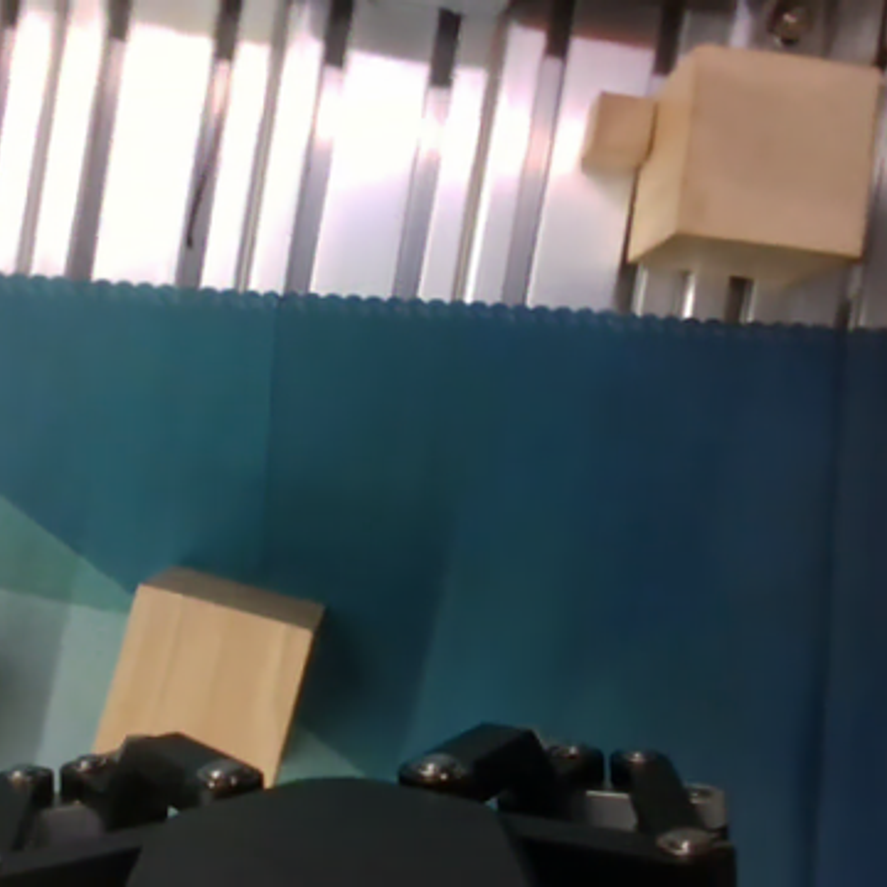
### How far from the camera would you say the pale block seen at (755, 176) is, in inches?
13.6

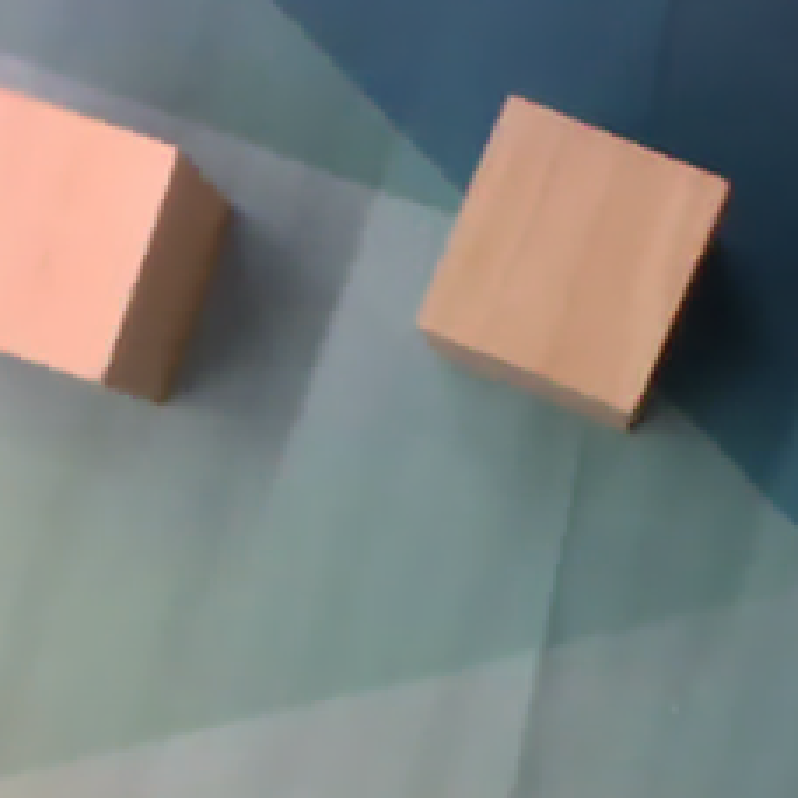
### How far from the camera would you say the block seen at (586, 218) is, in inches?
14.8

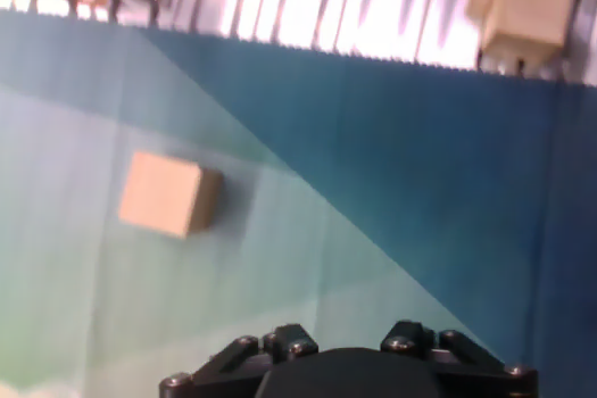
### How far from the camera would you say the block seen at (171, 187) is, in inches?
17.5

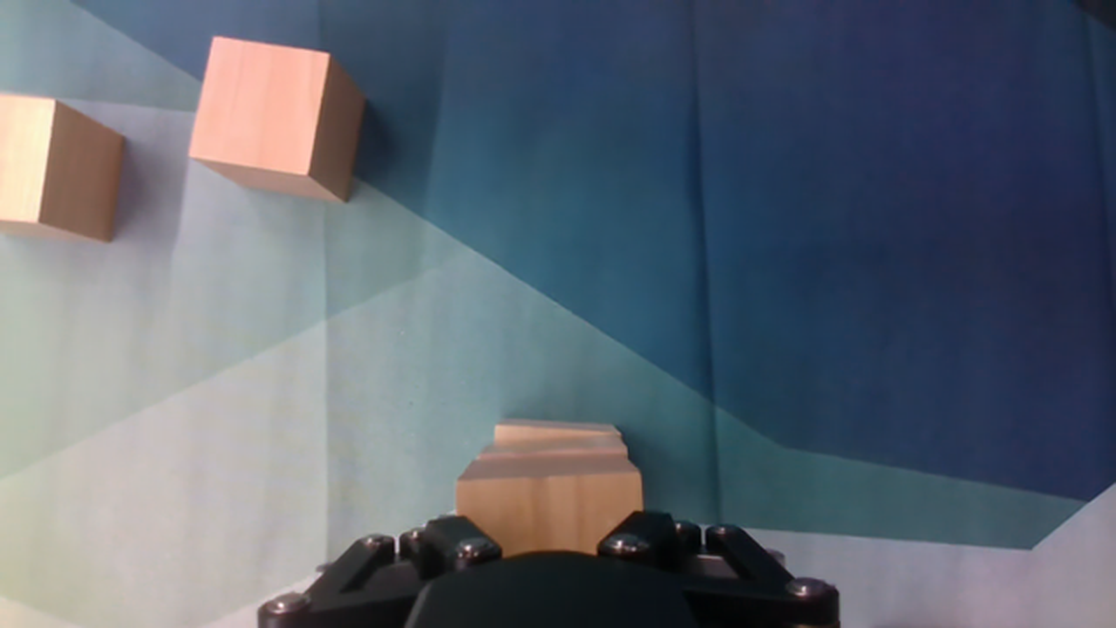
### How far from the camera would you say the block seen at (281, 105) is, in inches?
14.8

